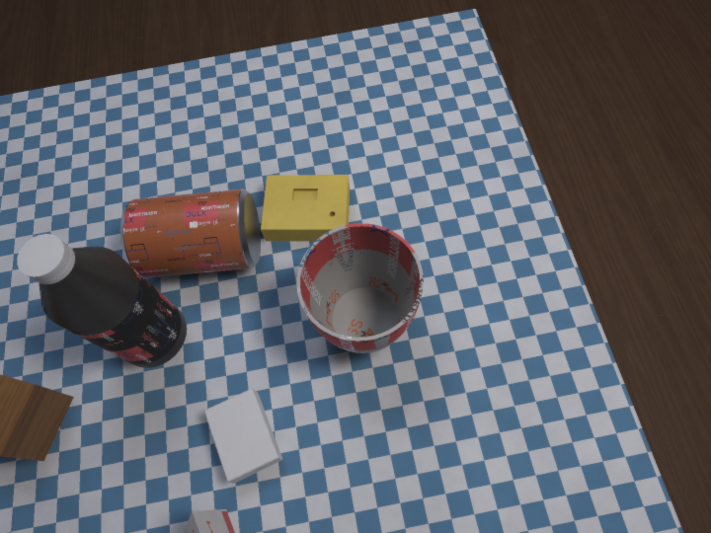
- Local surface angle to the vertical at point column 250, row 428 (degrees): 90°
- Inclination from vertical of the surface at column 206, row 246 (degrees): 42°
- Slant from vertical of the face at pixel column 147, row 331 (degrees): 0°
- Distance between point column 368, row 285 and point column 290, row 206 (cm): 10.9 cm
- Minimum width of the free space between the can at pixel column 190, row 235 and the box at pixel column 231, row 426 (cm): 10.9 cm
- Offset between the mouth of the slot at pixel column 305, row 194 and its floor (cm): 0.5 cm
